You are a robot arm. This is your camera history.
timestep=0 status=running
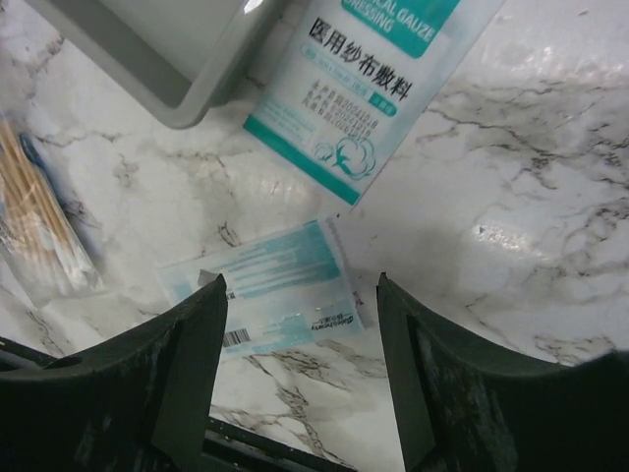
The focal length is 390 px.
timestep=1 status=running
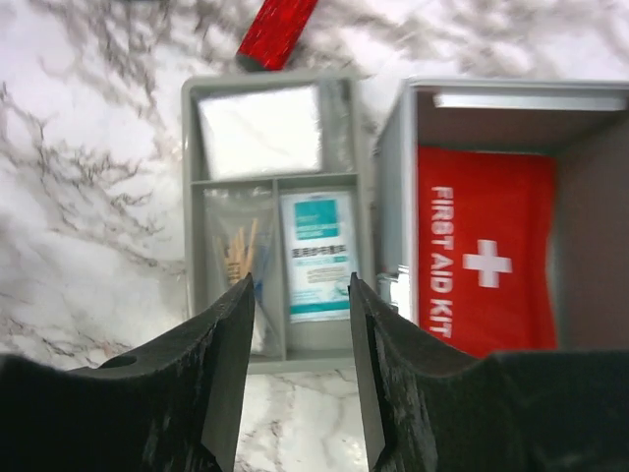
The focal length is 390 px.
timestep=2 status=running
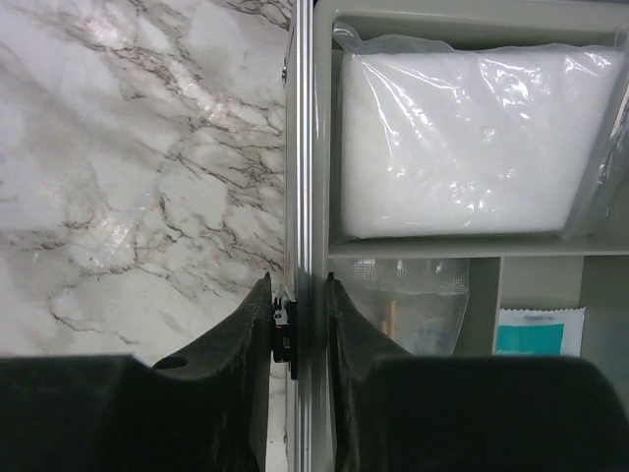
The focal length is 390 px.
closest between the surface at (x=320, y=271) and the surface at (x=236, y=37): the surface at (x=320, y=271)
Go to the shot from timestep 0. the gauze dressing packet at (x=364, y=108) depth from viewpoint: 15.1 cm
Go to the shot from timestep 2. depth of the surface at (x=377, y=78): 15.6 cm
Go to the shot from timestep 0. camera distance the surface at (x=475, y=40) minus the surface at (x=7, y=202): -7.0 cm
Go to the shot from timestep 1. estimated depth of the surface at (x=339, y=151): 32.3 cm
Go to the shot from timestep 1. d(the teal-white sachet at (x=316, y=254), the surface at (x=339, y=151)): 8.8 cm
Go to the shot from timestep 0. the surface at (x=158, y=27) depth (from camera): 16.3 cm
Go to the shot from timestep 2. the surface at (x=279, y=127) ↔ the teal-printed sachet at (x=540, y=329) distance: 20.8 cm
